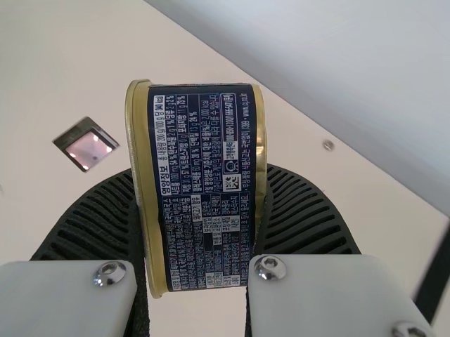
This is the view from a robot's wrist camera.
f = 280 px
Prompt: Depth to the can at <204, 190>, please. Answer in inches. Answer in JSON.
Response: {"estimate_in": 3.8}

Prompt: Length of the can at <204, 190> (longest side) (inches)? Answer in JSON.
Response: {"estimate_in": 3.0}

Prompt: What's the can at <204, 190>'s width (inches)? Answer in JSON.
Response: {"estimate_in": 1.8}

